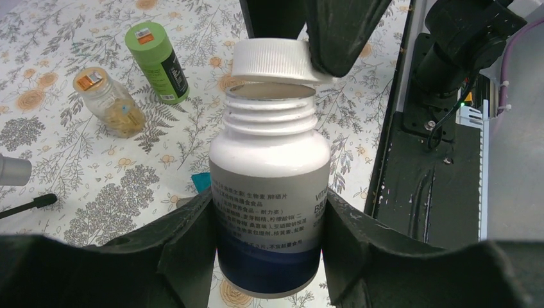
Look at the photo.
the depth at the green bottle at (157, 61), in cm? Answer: 34.1 cm.
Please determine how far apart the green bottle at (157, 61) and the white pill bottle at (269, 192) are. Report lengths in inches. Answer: 12.4 in.
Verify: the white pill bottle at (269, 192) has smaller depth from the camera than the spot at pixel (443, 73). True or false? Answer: True.
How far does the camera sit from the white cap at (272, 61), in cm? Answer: 8.4 cm.
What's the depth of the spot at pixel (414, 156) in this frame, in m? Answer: 0.371 m.
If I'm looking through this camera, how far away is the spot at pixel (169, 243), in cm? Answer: 7.3 cm.
